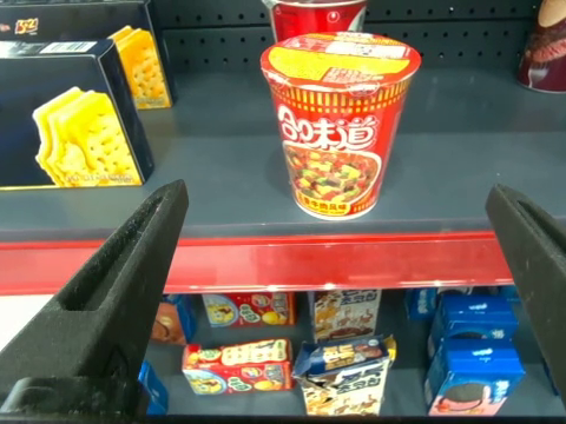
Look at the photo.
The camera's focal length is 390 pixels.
Suppose the photo fades out column by column, beginning on the left. Is the wafer box at (35, 125) gone before the middle of the picture?
yes
Would rotating the camera to the left push the wafer box at (35, 125) further from the centre of view?
no
